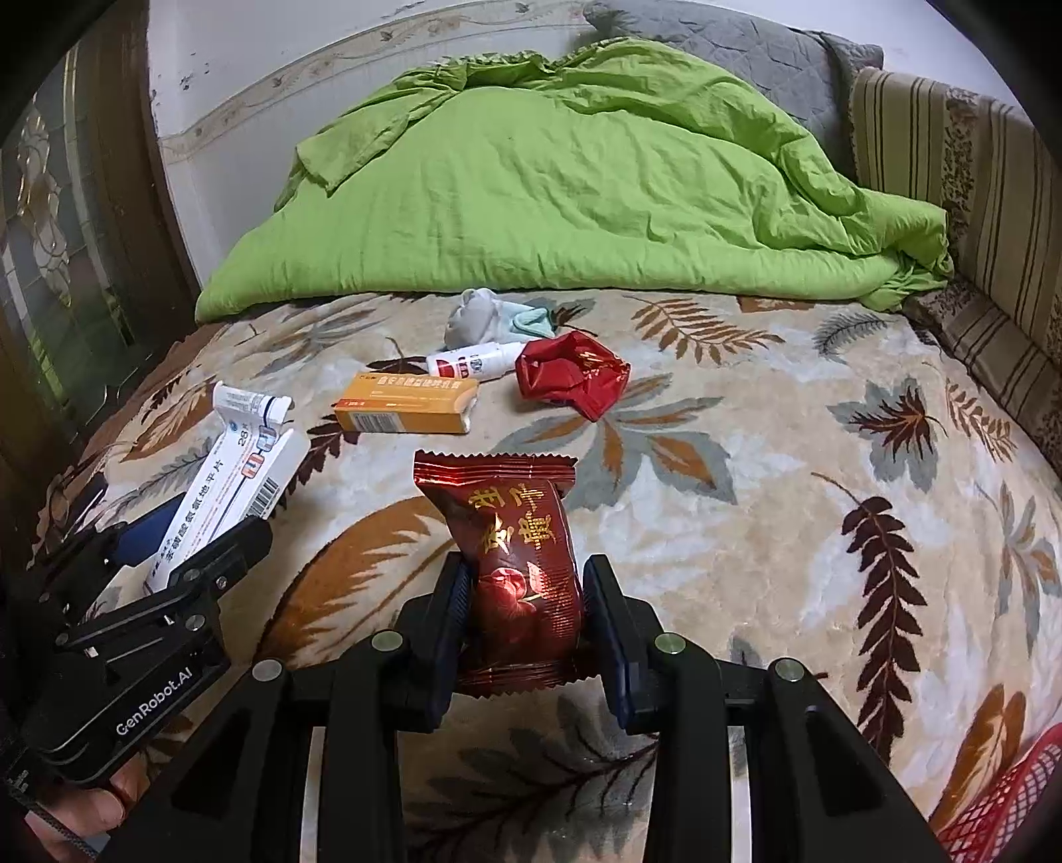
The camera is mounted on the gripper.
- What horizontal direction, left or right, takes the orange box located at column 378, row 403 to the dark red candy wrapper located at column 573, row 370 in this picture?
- Right.
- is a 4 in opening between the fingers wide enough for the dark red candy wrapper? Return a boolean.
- True
